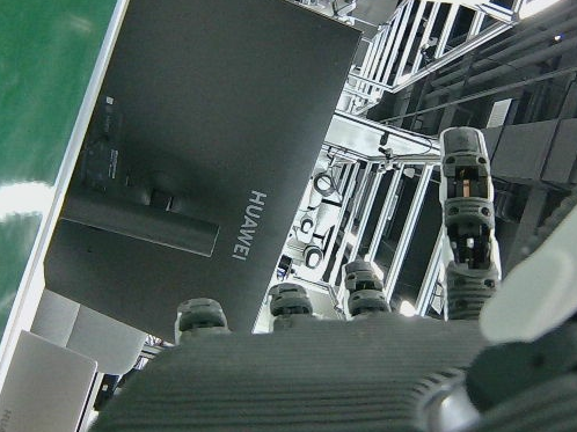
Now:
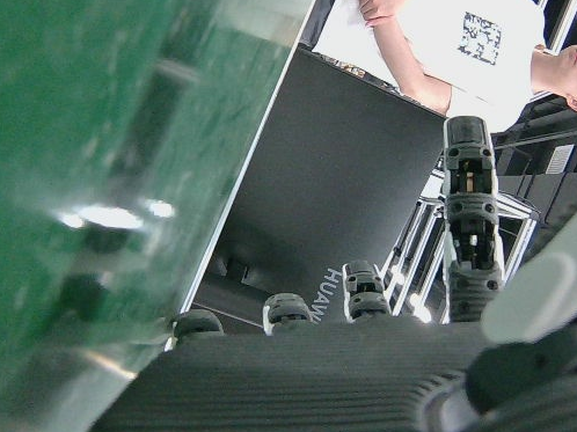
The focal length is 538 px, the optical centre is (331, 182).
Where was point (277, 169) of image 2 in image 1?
[192, 93]
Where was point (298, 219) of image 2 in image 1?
[218, 143]
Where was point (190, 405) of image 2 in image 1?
on the gripper
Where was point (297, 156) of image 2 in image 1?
[211, 78]
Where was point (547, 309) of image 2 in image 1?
on the gripper
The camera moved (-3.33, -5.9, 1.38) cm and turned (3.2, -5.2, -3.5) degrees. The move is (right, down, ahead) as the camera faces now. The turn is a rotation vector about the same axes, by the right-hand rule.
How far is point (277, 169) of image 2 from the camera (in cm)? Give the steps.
In image 1: (192, 93)
Lens distortion: small
Corrected for the turn = (192, 93) rotated by (-3.2, 5.2, 3.5) degrees = (248, 118)
Shift in y = 118 − 169 = -51 px
Pixels from centre = 118 − 182 = -64 px
Depth = (focal length × move down − pixels from centre × move ahead) / shift = (538 × (-5.9) − (-64) × 1.38) / (-51) = (-3174.2 − (-88.32)) / (-51) = -3085.88 / (-51) = 60.5 cm
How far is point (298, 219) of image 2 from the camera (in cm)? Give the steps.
In image 1: (218, 143)
Lens distortion: small
Corrected for the turn = (218, 143) rotated by (-3.2, 5.2, 3.5) degrees = (270, 168)
Shift in y = 168 − 219 = -51 px
Pixels from centre = 168 − 182 = -14 px
Depth = (focal length × move down − pixels from centre × move ahead) / shift = (538 × (-5.9) − (-14) × 1.38) / (-51) = (-3174.2 − (-19.32)) / (-51) = -3154.88 / (-51) = 61.9 cm
